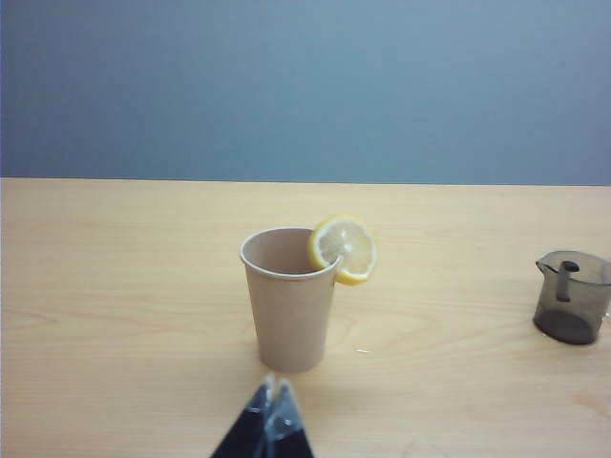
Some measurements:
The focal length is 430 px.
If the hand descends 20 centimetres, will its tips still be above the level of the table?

no

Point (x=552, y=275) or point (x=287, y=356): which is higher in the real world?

point (x=552, y=275)

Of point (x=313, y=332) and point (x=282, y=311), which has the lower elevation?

point (x=313, y=332)

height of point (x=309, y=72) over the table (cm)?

17.5 centimetres

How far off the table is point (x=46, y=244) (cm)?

0.0 centimetres

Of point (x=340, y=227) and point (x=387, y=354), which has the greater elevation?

point (x=340, y=227)

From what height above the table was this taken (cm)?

24.3 centimetres

